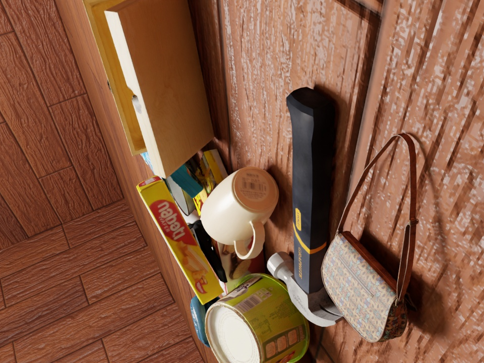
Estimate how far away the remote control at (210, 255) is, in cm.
74.2
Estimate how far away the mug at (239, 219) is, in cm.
59.8
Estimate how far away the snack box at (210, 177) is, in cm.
80.7
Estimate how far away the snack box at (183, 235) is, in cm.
72.6
